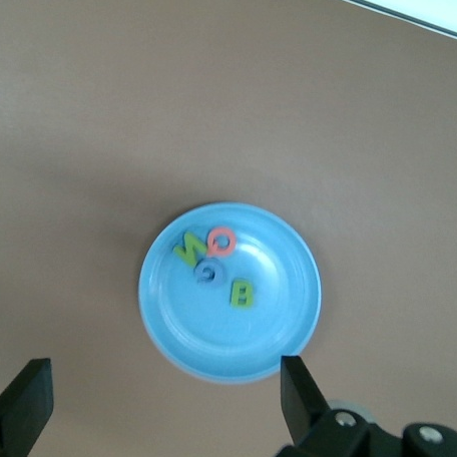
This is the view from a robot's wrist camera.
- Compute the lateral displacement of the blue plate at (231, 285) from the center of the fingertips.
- 5.8 centimetres to the right to line up with the blue plate at (231, 285).
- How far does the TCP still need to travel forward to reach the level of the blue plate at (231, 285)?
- Around 27.4 centimetres to go.
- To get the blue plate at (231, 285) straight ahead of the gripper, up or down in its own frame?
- For pointing at the blue plate at (231, 285), the required vertical shift in the tool frame is down.
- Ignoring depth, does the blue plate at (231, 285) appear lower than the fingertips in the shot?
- No.
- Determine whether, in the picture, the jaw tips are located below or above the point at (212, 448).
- The jaw tips appear above the point at (212, 448) in the picture.
